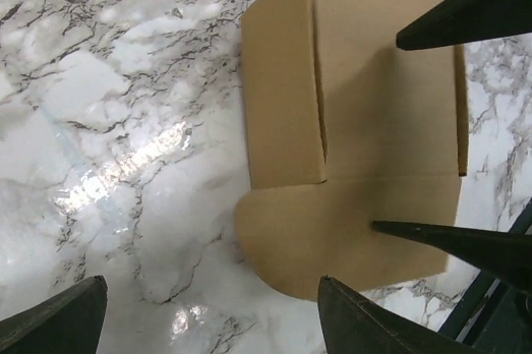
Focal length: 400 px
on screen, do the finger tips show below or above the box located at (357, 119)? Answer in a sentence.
The finger tips appear below the box located at (357, 119) in the picture.
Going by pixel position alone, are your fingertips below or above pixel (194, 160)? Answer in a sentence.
The fingertips appear below pixel (194, 160) in the photo.
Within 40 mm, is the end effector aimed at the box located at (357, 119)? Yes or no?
No
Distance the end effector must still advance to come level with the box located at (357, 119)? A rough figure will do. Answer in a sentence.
The axial distance from the jaws to the box located at (357, 119) is 8 cm.
